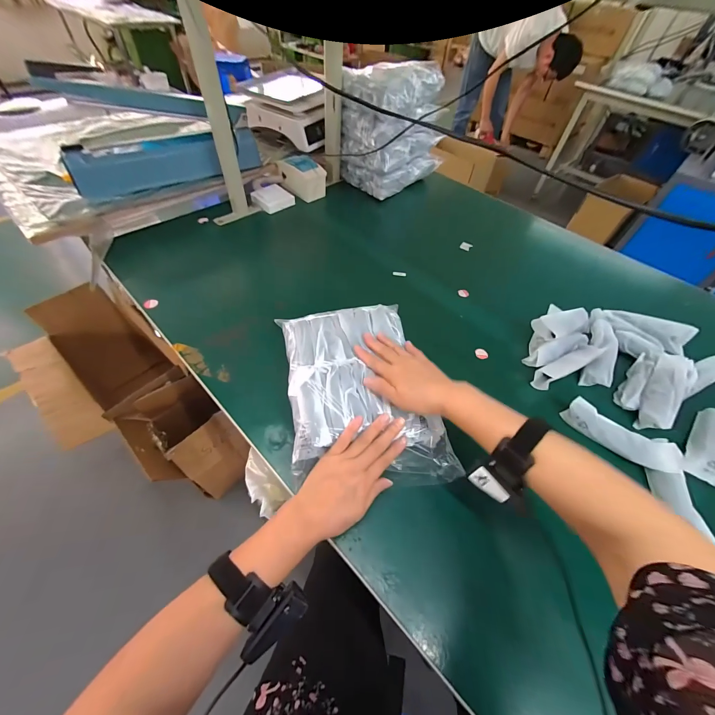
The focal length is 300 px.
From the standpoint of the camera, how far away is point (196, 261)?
2.460ft

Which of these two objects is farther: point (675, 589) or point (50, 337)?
point (50, 337)

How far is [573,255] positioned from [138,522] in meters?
2.004

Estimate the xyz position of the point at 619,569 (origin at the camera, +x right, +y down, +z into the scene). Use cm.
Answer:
(21.4, 17.3, 24.6)

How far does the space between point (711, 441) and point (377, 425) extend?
1.710ft

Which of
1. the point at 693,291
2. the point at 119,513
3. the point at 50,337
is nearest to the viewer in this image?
the point at 693,291

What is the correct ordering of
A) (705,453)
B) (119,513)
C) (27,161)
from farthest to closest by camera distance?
(119,513)
(27,161)
(705,453)

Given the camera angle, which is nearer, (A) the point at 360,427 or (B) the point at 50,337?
(A) the point at 360,427

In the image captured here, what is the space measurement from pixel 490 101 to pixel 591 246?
2079 millimetres

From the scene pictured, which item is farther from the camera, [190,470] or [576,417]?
[190,470]

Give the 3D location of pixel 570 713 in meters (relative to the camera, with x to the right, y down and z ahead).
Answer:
(0.212, 0.354, 0.301)

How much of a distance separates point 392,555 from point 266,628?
0.166 m

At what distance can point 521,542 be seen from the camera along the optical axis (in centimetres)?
40.1

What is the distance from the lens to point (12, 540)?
124.1cm

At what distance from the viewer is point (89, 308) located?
117.3 cm

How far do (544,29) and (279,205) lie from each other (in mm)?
2351

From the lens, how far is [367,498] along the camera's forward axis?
1.230ft

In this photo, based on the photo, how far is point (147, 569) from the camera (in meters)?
1.394

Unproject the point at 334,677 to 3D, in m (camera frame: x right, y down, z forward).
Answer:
(-0.030, 0.428, 0.404)

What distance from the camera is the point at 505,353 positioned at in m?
0.588

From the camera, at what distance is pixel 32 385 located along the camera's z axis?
36.40 inches

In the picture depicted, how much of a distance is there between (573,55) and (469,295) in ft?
7.408

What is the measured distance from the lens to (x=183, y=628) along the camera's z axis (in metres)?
0.277
